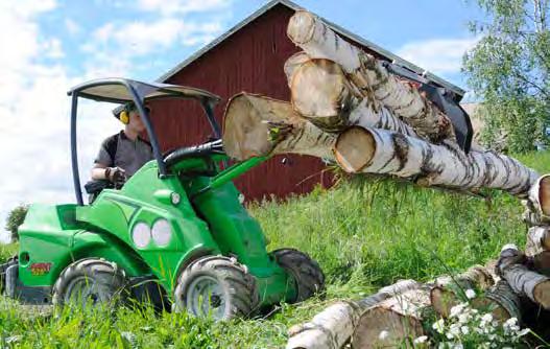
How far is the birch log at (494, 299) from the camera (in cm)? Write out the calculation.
Opposite edges: (472, 302), (520, 302)
Physical size ≈ 29.8 cm
Size in the image = 520 − 472 = 48 px
Focal length ≈ 780 px
Depth = focal length × physical size / size in the image = 780 × 29.8 / 48 = 484.2 cm
